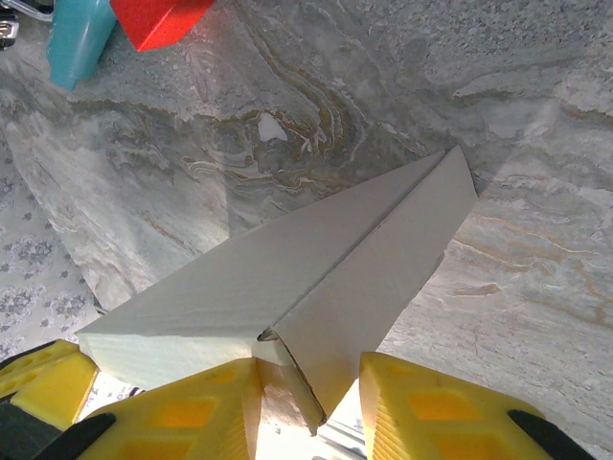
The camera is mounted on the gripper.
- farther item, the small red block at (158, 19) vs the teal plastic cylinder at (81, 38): teal plastic cylinder
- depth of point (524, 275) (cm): 17.9
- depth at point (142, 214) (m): 0.385
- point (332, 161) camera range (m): 0.211
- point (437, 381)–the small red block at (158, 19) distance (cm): 20.9
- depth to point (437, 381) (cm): 7.4
